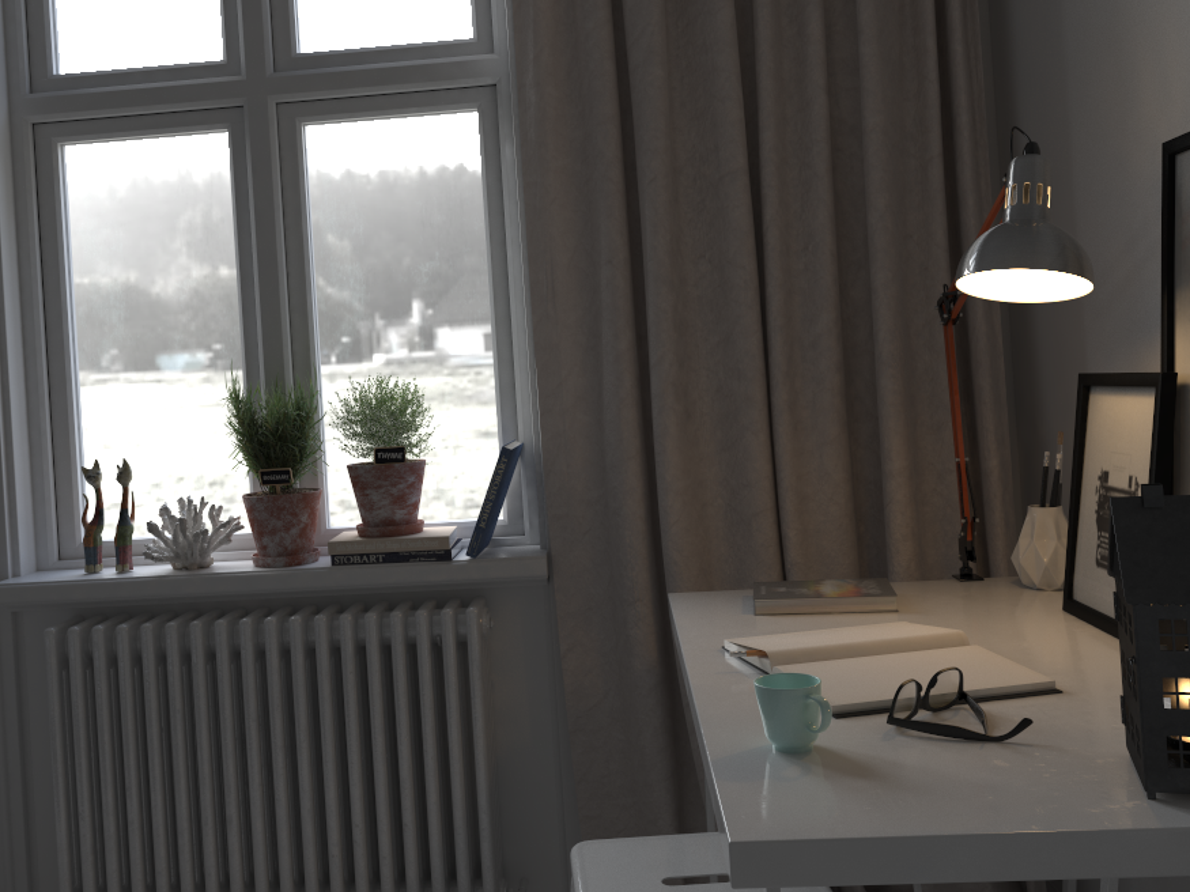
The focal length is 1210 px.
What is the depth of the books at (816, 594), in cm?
185.3
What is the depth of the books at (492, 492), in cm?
233.5
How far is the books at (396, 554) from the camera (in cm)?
235.5
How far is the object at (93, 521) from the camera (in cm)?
241.8
